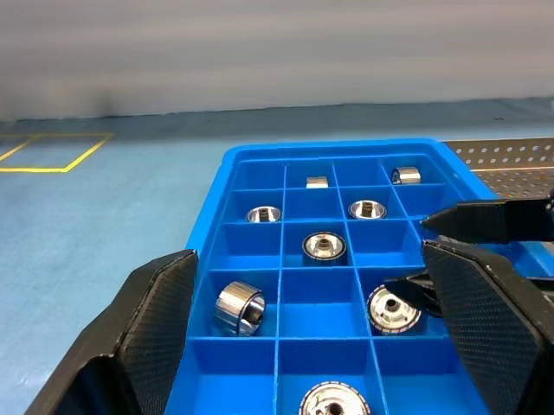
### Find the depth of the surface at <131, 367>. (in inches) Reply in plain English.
The distance between the lens and the surface at <131, 367> is 2.4 in.

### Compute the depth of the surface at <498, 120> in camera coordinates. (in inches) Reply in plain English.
Along the camera's viewing axis, the surface at <498, 120> is 23.6 in out.

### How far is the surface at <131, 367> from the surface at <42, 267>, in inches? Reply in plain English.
The segment joining the surface at <131, 367> and the surface at <42, 267> has a length of 12.8 in.

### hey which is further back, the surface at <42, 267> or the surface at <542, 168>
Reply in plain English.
Checking the surface at <42, 267> against the surface at <542, 168>, the farther from the camera turns out to be the surface at <542, 168>.

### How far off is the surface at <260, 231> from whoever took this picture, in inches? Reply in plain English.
The depth of the surface at <260, 231> is 11.1 in.

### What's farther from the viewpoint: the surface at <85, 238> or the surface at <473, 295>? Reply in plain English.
Comparing the surface at <473, 295> and the surface at <85, 238>, the more distant object is the surface at <85, 238>.

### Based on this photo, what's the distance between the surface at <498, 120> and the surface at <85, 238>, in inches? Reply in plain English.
From the surface at <498, 120> to the surface at <85, 238> it is 26.6 in.

